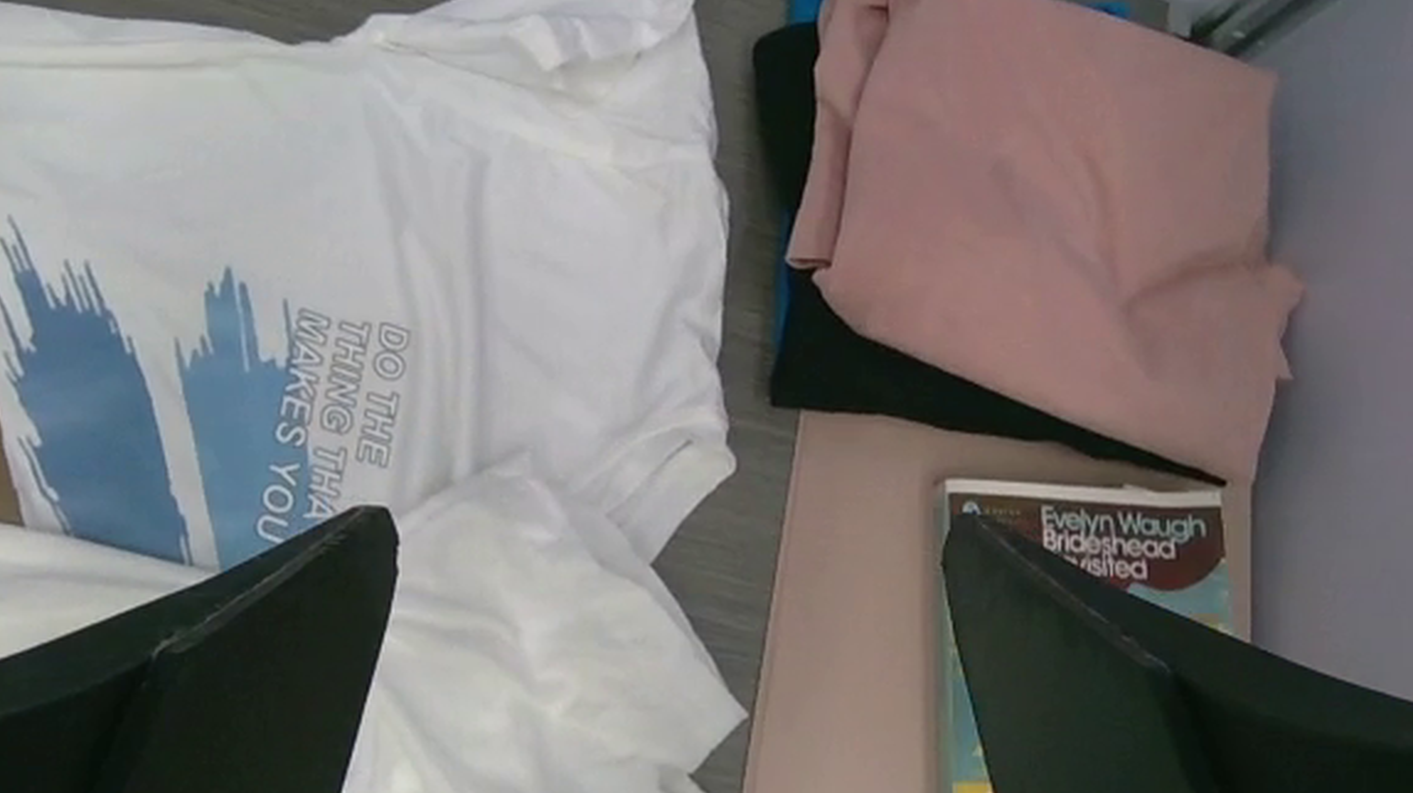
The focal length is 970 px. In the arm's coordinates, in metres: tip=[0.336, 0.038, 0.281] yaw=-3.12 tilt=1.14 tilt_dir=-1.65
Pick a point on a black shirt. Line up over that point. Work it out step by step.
Black shirt: pixel (875, 373)
Spot straight below the gripper: (528, 616)
Error right in the picture ≈ 0.145 m
Error up in the picture ≈ 0.107 m
Picture right, in the arm's axes = (cos(yaw), sin(yaw)) = (cos(-3.12), sin(-3.12)) = (-1.000, -0.022)
Picture up, in the arm's axes = (-sin(yaw), cos(yaw)) = (0.022, -1.000)
Move = error right × picture right + error up × picture up = 0.145 × (-1.000, -0.022) + 0.107 × (0.022, -1.000) = (-0.143, -0.110) m
Goal = tip + move = (0.336, 0.038) + (-0.143, -0.110) = (0.193, -0.072) m
Distance to move = √((-0.143)² + (-0.110)²) = 0.180 m
Already lined up (within 0.02 m)? 0.180 ≥ 0.02, so no
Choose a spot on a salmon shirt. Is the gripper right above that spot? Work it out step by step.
Salmon shirt: pixel (1047, 146)
Spot straight below the gripper: (528, 616)
Error right in the picture ≈ 0.230 m
Error up in the picture ≈ 0.220 m
Picture right, in the arm's axes = (cos(yaw), sin(yaw)) = (cos(-3.12), sin(-3.12)) = (-1.000, -0.022)
Picture up, in the arm's axes = (-sin(yaw), cos(yaw)) = (0.022, -1.000)
Move = error right × picture right + error up × picture up = 0.230 × (-1.000, -0.022) + 0.220 × (0.022, -1.000) = (-0.225, -0.225) m
Goal = tip + move = (0.336, 0.038) + (-0.225, -0.225) = (0.111, -0.187) m
Distance to move = √((-0.225)² + (-0.225)²) = 0.318 m
Lined up (within 0.02 m)? 0.318 ≥ 0.02, so no
